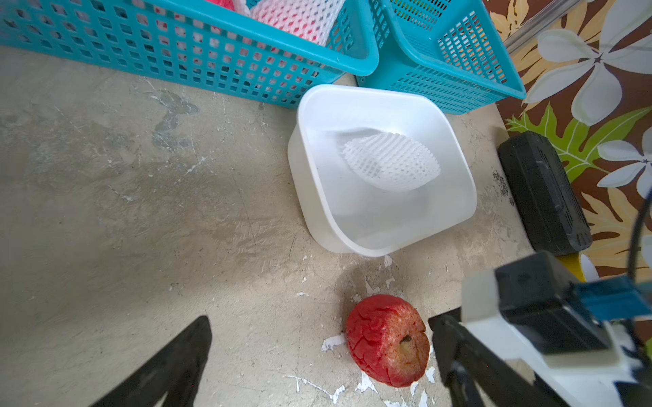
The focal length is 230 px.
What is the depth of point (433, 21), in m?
0.503
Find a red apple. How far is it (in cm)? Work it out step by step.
Pixel: (385, 328)
Edge pixels: (350, 350), (425, 332)
Apparent size = sqrt((425 - 350)**2 + (350 - 332)**2) = 77 px
Physical size ~ 6.6 cm
Depth = focal length * physical size / apparent size = 230 * 6.6 / 77 = 19.7 cm
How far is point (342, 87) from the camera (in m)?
0.232
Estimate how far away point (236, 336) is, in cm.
18.5
